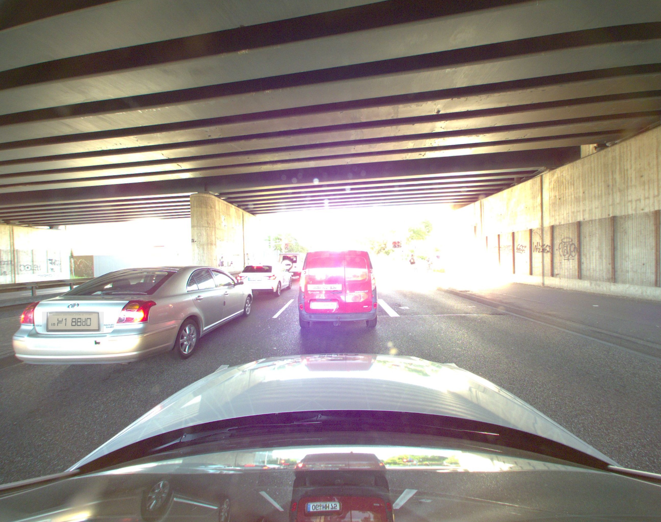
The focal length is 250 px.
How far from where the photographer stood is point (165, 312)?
344cm

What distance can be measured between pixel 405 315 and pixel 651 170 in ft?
25.1

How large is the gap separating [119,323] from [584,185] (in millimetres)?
12826

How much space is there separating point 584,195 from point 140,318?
12562 millimetres

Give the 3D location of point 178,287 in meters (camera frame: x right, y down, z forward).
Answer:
(-2.45, 0.44, 3.86)

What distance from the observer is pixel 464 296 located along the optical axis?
31.0 feet

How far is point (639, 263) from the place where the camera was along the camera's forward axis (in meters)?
6.95

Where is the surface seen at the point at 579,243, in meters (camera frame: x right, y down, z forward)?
(8.55, -0.55, 8.66)

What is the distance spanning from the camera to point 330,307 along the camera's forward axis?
17.0 feet

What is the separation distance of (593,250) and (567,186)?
8.26 feet

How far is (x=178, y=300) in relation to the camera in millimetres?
3721

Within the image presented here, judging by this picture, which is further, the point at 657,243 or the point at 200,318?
the point at 657,243

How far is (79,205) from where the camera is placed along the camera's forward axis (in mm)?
15544

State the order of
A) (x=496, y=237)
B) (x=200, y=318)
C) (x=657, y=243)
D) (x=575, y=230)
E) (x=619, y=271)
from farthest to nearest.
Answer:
1. (x=496, y=237)
2. (x=575, y=230)
3. (x=619, y=271)
4. (x=657, y=243)
5. (x=200, y=318)

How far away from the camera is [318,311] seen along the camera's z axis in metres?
5.16

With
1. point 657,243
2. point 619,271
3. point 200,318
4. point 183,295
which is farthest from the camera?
point 619,271

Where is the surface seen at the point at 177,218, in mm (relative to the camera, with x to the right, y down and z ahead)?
(-13564, -3527, 21306)

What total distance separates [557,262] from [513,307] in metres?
4.70

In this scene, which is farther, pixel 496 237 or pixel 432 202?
pixel 432 202

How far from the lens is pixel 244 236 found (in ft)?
55.6

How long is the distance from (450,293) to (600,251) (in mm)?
4753

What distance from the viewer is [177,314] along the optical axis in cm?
363

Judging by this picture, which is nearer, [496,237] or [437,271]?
[496,237]
